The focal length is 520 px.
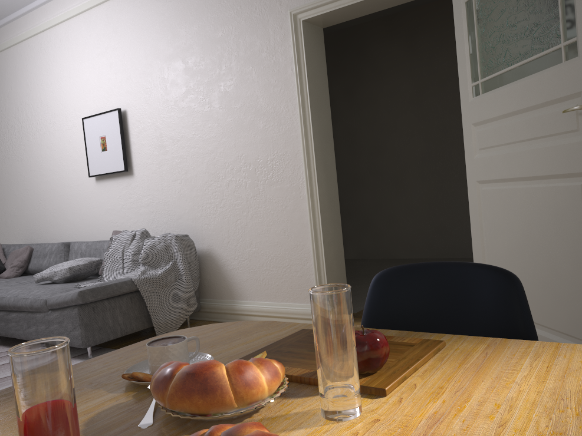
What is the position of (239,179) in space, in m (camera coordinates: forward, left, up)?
(4.09, 0.40, 0.30)

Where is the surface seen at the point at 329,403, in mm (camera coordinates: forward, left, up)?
(558, -42, -199)

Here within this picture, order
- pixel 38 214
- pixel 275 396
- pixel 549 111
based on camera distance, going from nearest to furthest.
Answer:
pixel 275 396 < pixel 549 111 < pixel 38 214

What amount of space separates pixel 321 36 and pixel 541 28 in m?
1.87

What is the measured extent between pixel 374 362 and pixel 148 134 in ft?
14.3

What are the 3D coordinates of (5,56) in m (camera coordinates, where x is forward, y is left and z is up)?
(5.99, 3.20, 1.81)

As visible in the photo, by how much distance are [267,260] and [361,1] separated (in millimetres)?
1945

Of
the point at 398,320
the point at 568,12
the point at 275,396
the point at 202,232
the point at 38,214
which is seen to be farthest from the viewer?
the point at 38,214

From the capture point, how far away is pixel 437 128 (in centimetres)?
653

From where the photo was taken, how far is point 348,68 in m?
7.21

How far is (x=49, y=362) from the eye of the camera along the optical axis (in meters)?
0.43

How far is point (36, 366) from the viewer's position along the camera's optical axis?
1.40 feet

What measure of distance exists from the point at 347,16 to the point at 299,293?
200 cm

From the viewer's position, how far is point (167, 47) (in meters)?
4.43

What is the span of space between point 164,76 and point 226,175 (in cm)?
109

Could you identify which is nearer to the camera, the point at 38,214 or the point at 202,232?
the point at 202,232

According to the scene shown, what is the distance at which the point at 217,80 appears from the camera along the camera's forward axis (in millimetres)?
4134

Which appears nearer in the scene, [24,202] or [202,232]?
[202,232]

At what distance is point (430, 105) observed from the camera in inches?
259

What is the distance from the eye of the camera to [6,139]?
616cm

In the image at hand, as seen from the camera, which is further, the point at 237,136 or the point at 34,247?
the point at 34,247

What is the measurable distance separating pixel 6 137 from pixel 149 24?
2.72 m

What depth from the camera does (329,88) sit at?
7.42 metres
